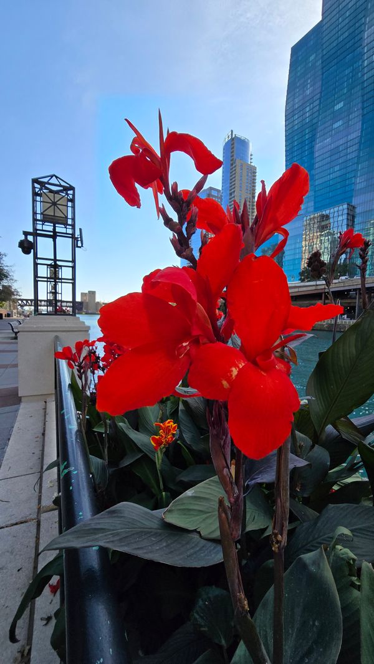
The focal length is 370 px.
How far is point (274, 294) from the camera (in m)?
0.248
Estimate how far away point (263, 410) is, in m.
0.220
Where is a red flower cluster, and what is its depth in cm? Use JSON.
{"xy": [201, 345], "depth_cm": 26.8}
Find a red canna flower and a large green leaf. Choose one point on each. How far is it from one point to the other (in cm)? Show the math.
Red canna flower: pixel (256, 358), depth ≈ 25.0 cm
Large green leaf: pixel (141, 537), depth ≈ 42.0 cm
Gap across the image ≈ 23.5 cm
Depth gap = 42.0 − 25.0 = 17.0 cm
Total distance = √(gap across the image² + depth gap²) = √(23.5² + 17.0²) = 29.0 cm
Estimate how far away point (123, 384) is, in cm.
24.3
